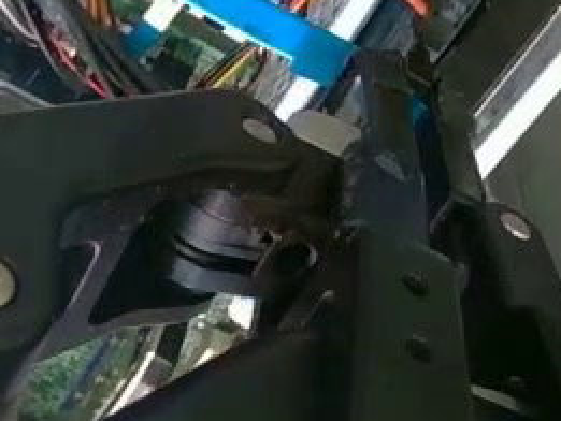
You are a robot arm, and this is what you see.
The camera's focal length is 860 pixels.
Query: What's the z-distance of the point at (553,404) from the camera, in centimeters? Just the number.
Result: 8.8
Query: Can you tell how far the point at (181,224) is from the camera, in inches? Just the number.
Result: 4.2
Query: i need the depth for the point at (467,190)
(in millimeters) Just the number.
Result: 129
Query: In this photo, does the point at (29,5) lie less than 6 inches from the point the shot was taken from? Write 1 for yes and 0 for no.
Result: 0
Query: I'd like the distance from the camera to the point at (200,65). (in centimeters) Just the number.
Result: 32.7
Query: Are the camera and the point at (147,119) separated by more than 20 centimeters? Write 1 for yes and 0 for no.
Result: 0
